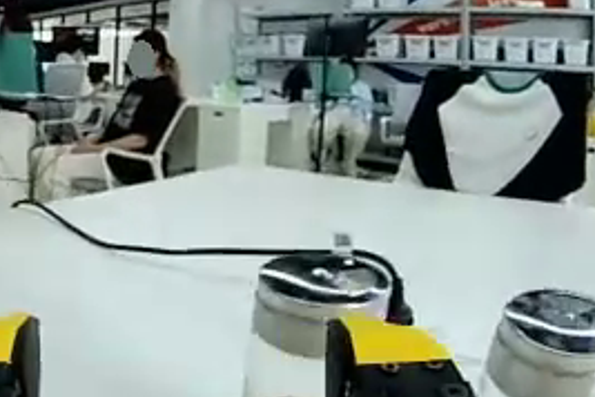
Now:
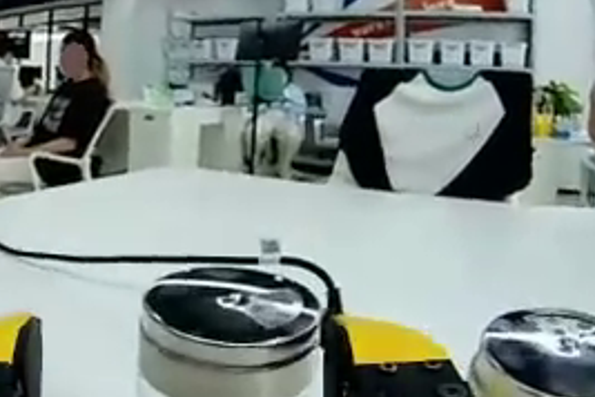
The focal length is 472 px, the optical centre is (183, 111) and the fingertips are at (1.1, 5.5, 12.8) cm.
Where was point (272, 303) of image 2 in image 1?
[354, 278]
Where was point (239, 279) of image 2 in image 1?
[324, 262]
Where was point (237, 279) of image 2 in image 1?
[322, 262]
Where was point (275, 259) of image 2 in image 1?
[347, 251]
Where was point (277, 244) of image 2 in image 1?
[348, 238]
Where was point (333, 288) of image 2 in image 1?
[396, 278]
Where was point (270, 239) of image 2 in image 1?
[342, 233]
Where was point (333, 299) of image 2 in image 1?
[396, 287]
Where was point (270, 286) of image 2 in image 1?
[350, 268]
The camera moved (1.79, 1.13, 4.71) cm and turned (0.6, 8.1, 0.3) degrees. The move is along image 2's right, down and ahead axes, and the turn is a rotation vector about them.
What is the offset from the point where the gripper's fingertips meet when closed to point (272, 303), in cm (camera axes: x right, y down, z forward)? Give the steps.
Match in image 1: (354, 278)
Lens distortion: too large to triangulate
Depth: about 12.8 cm
Right of the camera: about 2.6 cm
Down from the camera: about 5.6 cm
From the fingertips = (right, down, depth) - fingertips = (2.6, 5.6, 12.8) - (1.1, 5.5, 12.8) = (1.5, 0.1, 0.0) cm
Is that point where the fingertips would close? yes
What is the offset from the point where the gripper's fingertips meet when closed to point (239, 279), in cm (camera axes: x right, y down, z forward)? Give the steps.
Match in image 1: (324, 262)
Lens distortion: too large to triangulate
Depth: about 14.5 cm
Right of the camera: about 1.8 cm
Down from the camera: about 5.4 cm
From the fingertips = (right, down, depth) - fingertips = (1.8, 5.4, 14.5) - (1.1, 5.5, 12.8) = (0.7, -0.1, 1.7) cm
Is that point where the fingertips would close? no
